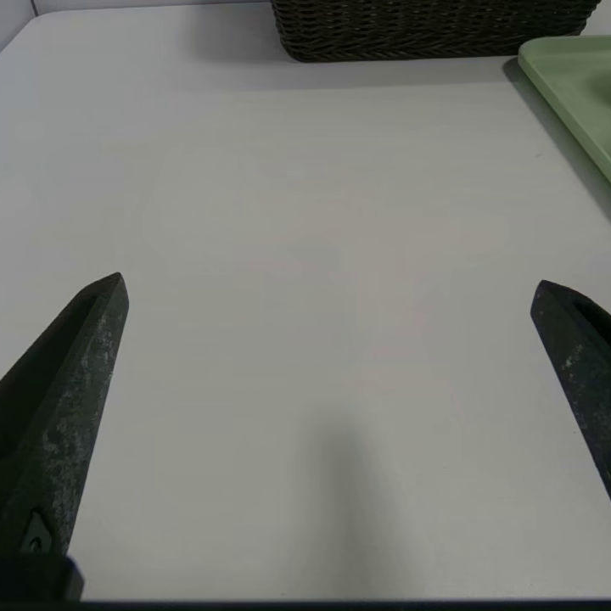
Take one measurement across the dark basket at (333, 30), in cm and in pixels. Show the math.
Physical size ≈ 23.4 cm
Opposite edges: (279, 30), (580, 30)
Apparent size = 580 - 279 = 301 px
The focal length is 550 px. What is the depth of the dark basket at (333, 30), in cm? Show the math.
Depth = focal length × physical size / apparent size = 550 × 23.4 / 301 = 42.8 cm
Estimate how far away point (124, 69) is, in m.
0.442
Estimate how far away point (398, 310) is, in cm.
23.7
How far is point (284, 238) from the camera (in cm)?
27.6
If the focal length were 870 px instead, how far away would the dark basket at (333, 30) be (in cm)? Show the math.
Depth = focal length × physical size / apparent size = 870 × 23.4 / 301 = 67.6 cm
